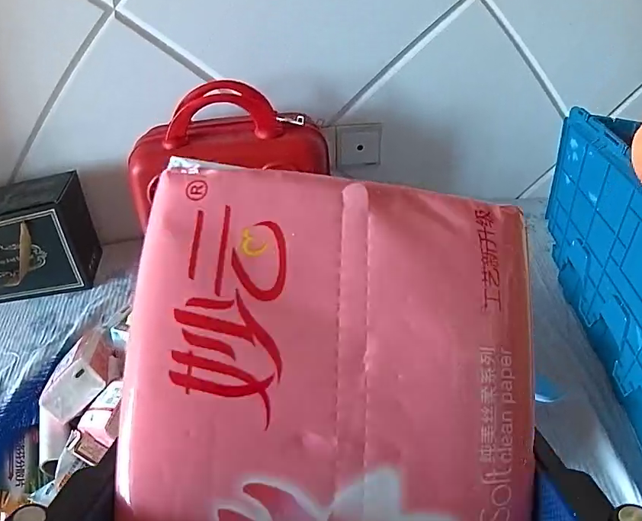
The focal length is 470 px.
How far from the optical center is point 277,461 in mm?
81

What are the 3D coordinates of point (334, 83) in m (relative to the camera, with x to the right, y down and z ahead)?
(0.022, -0.301, 0.755)

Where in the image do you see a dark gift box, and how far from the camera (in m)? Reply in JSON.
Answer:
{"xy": [20, 239], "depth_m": 0.650}

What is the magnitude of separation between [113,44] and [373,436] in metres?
0.763

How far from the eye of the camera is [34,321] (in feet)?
2.245

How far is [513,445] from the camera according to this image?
86 millimetres

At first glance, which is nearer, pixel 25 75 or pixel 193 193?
pixel 193 193

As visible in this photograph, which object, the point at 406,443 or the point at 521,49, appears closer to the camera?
the point at 406,443

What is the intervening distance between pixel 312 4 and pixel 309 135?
233 millimetres

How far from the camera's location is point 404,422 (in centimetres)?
8.6

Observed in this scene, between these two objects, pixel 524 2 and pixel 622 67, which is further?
pixel 622 67

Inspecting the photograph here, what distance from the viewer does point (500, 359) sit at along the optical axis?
0.092 m

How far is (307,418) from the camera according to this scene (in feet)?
0.278

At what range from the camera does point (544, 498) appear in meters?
0.083

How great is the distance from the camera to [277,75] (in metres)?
0.734

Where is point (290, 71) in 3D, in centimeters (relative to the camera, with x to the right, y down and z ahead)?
(-5.0, -31.4, 73.2)

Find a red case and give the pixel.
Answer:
[229,152]

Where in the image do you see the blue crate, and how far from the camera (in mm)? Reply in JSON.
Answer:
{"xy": [633, 327], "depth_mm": 450}

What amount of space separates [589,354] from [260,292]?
0.674m
